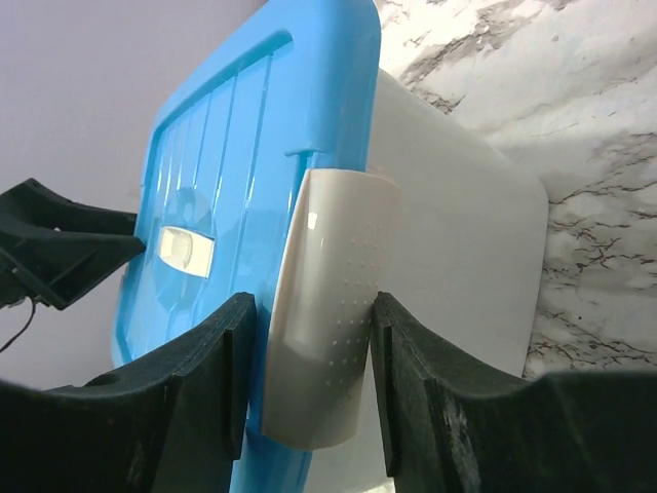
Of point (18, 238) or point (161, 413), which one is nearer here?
point (161, 413)

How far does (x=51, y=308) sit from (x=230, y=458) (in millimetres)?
747

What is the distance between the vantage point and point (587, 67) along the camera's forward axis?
242 mm

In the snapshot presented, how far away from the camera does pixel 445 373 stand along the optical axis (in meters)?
0.074

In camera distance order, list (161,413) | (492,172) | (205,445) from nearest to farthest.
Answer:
(161,413) → (205,445) → (492,172)

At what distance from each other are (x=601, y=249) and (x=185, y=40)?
75.2 cm

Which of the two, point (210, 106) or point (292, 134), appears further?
point (210, 106)

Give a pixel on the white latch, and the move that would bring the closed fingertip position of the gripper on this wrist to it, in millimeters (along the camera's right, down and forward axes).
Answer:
(329, 318), offset (5, 1, -28)

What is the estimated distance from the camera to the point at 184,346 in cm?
9.3

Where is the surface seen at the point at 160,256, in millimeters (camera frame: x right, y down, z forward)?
(-121, 5, 285)

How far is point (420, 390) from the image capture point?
0.071m

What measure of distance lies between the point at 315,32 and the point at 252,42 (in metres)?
0.058

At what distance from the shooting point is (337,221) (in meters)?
0.121

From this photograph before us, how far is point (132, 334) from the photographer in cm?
32.9

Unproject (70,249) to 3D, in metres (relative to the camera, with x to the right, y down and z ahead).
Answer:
(-0.215, 0.000, 0.329)

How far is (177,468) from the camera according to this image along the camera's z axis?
7.2 cm

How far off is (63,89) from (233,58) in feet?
2.011

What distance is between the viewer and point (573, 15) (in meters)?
0.255
